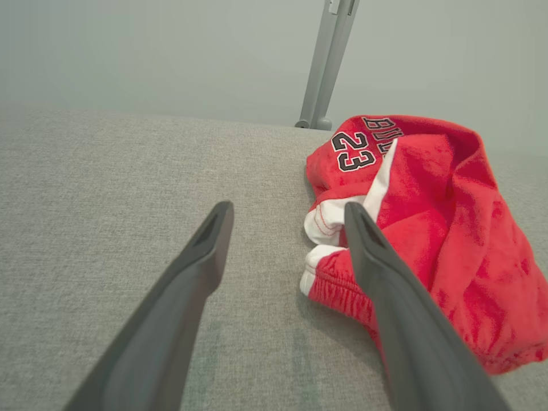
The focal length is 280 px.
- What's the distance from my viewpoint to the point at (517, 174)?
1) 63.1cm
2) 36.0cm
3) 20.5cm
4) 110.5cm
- 2
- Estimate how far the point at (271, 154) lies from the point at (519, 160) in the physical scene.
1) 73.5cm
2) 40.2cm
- 2
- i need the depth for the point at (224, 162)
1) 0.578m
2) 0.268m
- 2
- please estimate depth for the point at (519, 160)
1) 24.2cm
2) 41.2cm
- 2
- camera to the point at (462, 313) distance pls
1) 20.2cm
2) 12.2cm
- 2
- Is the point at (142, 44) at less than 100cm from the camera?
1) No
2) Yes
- 2
